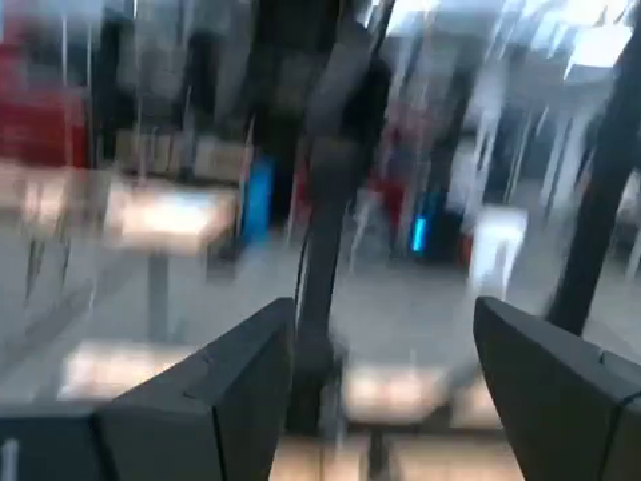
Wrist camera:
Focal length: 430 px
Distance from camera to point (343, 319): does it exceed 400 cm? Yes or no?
no

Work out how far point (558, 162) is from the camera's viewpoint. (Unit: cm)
414.1 cm, roughly.

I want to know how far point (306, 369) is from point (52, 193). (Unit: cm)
Best guess: 189.9 cm.

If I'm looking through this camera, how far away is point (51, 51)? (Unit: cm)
Close to 424.5 cm.

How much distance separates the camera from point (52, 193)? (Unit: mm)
2025 mm.

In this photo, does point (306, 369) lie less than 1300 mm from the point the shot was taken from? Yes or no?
yes

